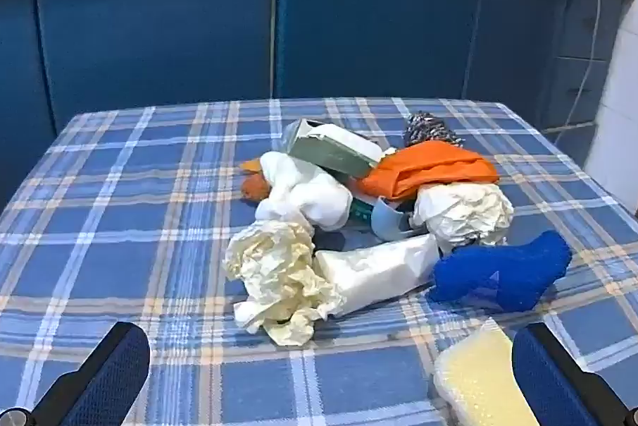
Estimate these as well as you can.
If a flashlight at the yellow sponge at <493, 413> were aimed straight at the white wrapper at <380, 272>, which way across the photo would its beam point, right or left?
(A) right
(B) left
B
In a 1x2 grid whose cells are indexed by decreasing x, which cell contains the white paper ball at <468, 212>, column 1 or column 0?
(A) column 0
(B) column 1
A
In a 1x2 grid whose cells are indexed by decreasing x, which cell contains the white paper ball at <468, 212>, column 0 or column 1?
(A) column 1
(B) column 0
B
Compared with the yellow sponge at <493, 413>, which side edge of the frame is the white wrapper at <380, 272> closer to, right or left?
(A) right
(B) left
B
